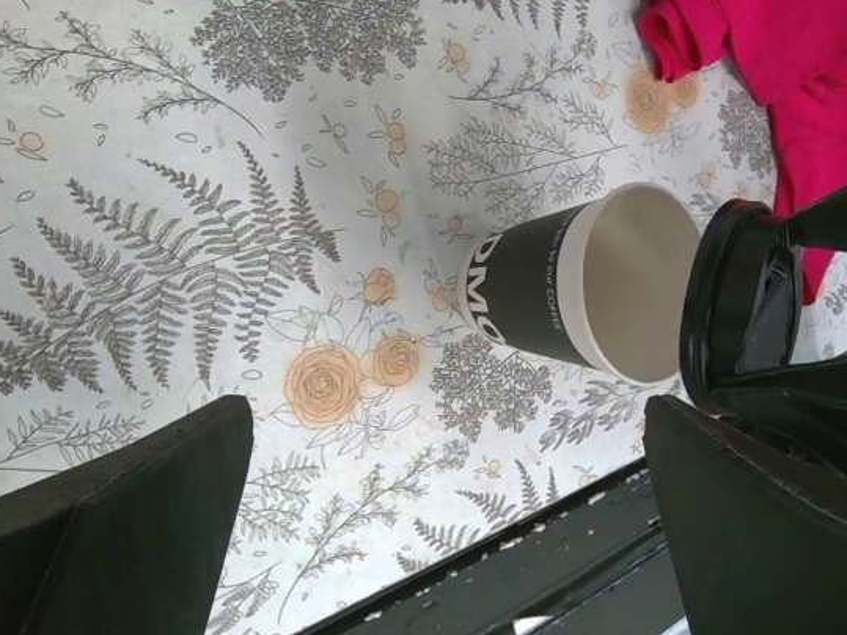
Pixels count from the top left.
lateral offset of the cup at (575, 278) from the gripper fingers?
I'd say 2.0 inches to the right.
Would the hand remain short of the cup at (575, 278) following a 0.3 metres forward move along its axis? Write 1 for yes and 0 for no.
0
